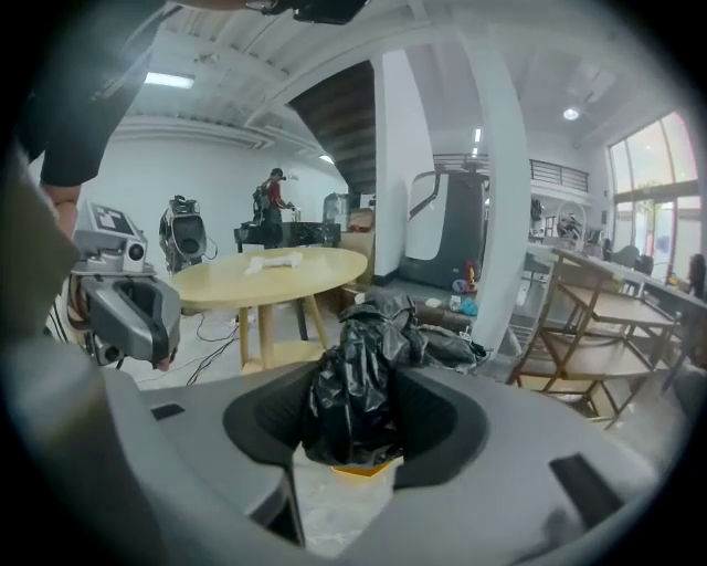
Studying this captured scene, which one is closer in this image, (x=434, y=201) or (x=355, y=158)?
(x=434, y=201)

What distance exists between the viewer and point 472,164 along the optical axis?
15.263 ft

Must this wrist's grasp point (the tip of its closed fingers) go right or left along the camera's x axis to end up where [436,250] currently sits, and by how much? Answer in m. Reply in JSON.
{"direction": "right", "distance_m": 0.739}

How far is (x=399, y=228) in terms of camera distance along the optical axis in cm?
162.7

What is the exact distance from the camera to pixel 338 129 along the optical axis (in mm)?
2031

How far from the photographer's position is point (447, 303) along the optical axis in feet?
3.668

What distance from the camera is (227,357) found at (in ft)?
3.145

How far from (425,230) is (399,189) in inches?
19.60

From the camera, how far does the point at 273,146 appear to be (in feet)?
9.130

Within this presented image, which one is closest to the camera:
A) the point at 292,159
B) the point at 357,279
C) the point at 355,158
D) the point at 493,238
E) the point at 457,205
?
the point at 493,238

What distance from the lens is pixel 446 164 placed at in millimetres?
5166

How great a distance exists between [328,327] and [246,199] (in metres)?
2.946

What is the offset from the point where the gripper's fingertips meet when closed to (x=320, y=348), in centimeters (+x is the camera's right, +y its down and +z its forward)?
(-13.5, 26.7, 63.9)

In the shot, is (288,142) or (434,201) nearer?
(434,201)

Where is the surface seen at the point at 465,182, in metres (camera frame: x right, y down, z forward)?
(0.909, -0.776, 1.069)

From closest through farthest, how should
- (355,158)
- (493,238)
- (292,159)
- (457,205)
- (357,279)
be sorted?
(493,238)
(457,205)
(357,279)
(355,158)
(292,159)

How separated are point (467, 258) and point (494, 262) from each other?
1.424 feet

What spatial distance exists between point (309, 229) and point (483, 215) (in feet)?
4.400

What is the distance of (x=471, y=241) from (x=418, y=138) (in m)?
1.832

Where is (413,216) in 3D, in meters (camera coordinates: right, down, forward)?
(0.574, -0.593, 1.434)

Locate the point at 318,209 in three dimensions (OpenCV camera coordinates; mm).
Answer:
(-873, -1907, 4256)

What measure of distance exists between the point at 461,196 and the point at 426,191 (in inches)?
11.58

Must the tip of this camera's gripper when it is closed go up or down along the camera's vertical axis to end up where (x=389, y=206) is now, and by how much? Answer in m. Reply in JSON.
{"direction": "up", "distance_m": 0.682}

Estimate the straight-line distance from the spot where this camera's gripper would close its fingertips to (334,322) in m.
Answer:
1.407

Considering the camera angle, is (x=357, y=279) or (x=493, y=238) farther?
(x=357, y=279)

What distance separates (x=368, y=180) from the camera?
291.7 cm

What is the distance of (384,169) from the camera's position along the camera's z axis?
47.07 inches
